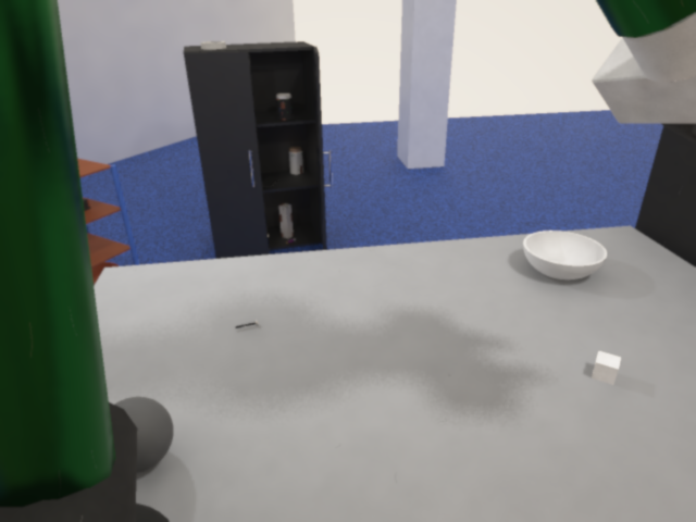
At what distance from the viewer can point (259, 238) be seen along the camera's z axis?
7.989 feet

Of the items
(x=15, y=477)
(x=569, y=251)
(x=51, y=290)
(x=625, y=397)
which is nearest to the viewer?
(x=51, y=290)

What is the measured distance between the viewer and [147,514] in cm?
38.4

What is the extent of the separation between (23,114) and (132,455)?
23.4cm

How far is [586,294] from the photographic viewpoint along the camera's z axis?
0.714 m

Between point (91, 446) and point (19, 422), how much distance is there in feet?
0.152

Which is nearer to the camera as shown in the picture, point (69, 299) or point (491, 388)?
point (69, 299)

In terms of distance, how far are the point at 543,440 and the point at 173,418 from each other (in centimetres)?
37.0

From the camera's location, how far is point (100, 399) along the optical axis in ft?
0.895

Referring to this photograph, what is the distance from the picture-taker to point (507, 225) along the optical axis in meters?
2.811

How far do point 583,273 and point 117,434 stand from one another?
0.627 metres

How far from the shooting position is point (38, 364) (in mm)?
230

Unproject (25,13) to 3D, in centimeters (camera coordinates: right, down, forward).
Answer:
(-11.6, -8.9, 18.1)

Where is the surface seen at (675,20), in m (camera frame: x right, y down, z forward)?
(0.188, -0.138, 0.288)

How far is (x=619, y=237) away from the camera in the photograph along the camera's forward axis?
873mm

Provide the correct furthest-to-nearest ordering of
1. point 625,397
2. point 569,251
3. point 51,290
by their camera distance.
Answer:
point 569,251, point 625,397, point 51,290

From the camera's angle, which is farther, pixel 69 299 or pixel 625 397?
pixel 625 397

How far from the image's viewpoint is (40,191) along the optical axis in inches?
8.03

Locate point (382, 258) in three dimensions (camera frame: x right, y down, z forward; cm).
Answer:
(5.6, -0.4, 82.0)

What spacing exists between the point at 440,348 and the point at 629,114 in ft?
1.079

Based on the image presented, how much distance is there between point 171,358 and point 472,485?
0.369 meters

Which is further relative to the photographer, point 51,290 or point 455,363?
point 455,363

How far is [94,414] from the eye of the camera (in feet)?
0.881
